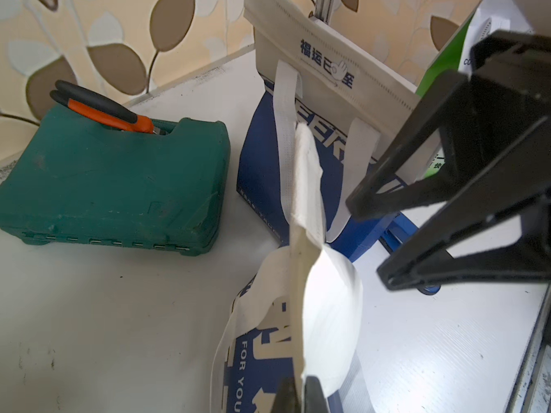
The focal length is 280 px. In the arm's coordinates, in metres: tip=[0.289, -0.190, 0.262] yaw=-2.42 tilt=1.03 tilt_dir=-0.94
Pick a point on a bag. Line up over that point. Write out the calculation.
Bag: pixel (332, 89)
Going straight down, the gripper lands at: (265, 408)
Offset right in the picture ≈ 0.027 m
Offset up in the picture ≈ 0.194 m
Picture right, in the arm's axes = (cos(yaw), sin(yaw)) = (cos(-2.42), sin(-2.42)) = (-0.751, -0.661)
Picture up, in the arm's axes = (-sin(yaw), cos(yaw)) = (0.661, -0.751)
Move = offset right × picture right + offset up × picture up = 0.027 × (-0.751, -0.661) + 0.194 × (0.661, -0.751) = (0.108, -0.164) m
Goal = tip + move = (0.289, -0.190) + (0.108, -0.164) = (0.397, -0.354) m
Distance to move = √(0.108² + (-0.164)²) = 0.196 m
Lined up to begin with (within 0.02 m)? 0.196 ≥ 0.02, so no
